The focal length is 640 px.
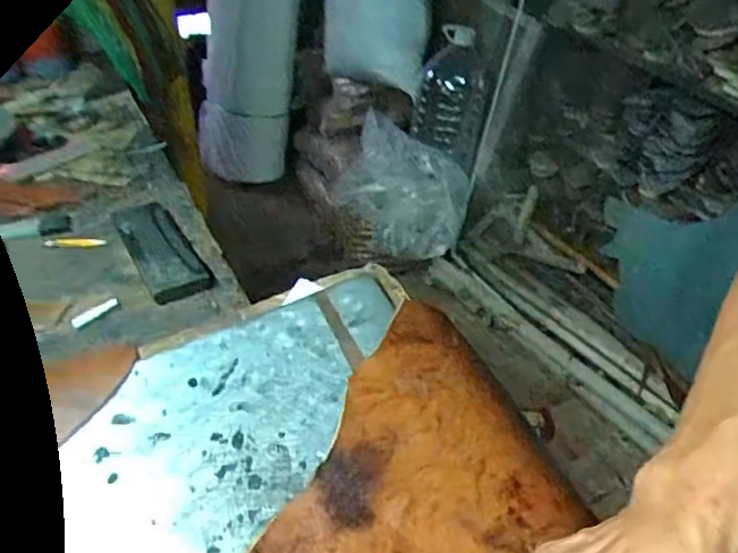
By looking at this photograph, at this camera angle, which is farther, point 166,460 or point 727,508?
point 166,460

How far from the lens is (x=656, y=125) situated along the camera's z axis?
142.8 centimetres

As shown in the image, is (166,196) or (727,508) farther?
(166,196)

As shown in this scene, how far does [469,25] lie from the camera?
1626mm

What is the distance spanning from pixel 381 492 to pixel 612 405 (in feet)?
4.19

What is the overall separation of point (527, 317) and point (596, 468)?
0.43 meters

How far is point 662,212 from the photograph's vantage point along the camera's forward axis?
1.54m

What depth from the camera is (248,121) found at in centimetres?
198.6

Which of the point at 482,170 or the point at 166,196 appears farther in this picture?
the point at 482,170

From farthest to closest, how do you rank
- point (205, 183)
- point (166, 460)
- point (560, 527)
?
point (205, 183) → point (166, 460) → point (560, 527)

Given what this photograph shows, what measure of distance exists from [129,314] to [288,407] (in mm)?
197

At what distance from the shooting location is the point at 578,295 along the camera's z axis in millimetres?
1691

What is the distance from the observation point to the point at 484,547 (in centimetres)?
36.5

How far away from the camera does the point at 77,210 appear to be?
67.6 cm

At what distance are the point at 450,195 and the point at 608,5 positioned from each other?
58.2cm

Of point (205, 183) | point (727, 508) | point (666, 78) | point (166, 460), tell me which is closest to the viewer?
point (727, 508)

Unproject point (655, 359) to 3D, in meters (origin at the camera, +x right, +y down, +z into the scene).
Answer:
(0.683, 0.198, 1.513)

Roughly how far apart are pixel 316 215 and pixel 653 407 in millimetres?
1071

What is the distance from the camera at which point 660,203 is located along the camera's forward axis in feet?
5.03

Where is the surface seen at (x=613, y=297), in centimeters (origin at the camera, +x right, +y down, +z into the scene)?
(64.1, 5.5, 166.3)

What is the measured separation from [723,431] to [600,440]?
127.7cm

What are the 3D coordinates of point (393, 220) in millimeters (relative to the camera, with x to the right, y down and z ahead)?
(65, -147, 1664)

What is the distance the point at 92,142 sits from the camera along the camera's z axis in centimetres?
81.2
